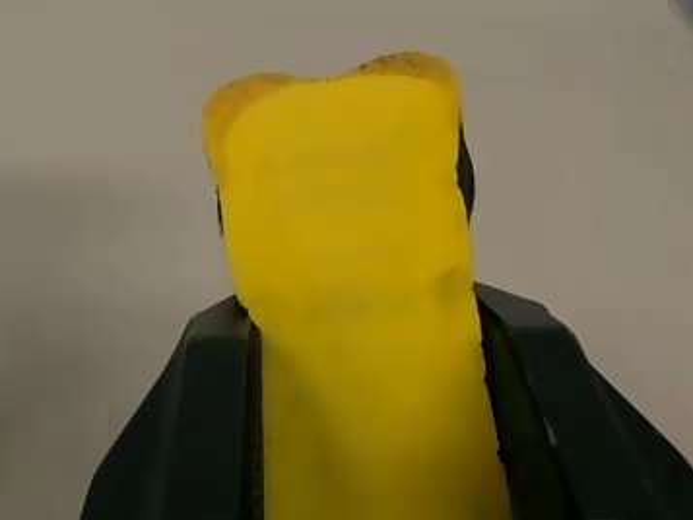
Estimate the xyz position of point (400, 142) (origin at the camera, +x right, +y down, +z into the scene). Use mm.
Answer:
(6, -14, 93)

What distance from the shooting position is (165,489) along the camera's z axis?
0.06m

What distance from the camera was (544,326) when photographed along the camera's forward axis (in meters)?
0.08

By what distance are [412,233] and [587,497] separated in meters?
0.03

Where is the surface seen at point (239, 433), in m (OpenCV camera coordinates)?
(-0.010, 0.015, 0.068)

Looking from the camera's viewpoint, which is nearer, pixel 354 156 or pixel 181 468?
pixel 181 468

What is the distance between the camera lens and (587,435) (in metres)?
0.07

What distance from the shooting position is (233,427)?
0.225 feet

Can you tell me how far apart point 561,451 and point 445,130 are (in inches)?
1.71

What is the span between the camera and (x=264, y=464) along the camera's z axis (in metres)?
0.08

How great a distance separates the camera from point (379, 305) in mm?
83

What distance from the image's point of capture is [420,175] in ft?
0.30

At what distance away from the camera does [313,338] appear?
0.08m

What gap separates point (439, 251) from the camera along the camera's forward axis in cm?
8.7

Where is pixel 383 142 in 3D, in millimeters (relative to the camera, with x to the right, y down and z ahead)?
(4, -14, 93)
